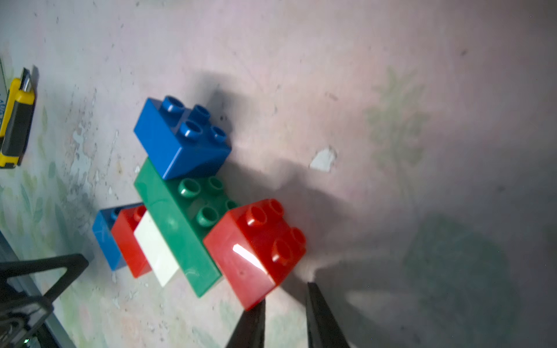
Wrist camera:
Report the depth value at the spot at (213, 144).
10.0cm
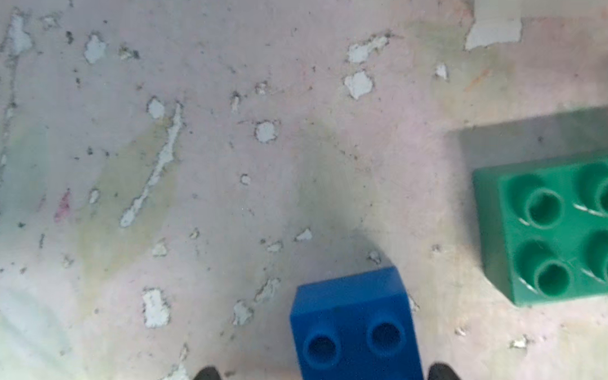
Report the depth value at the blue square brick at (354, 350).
9.6cm
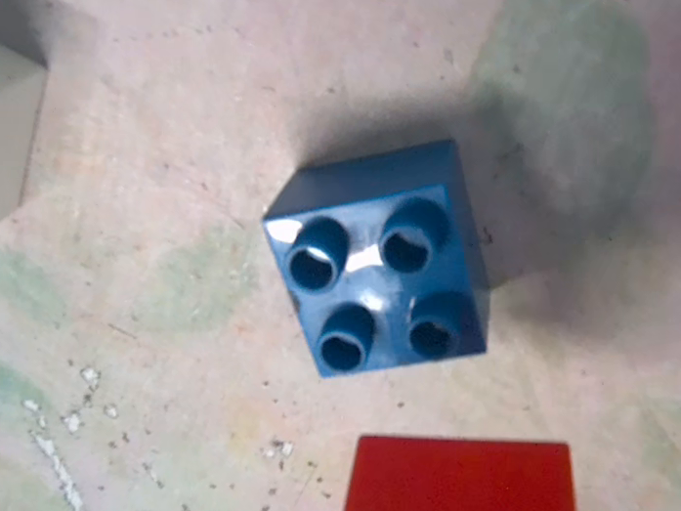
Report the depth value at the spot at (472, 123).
11.7cm
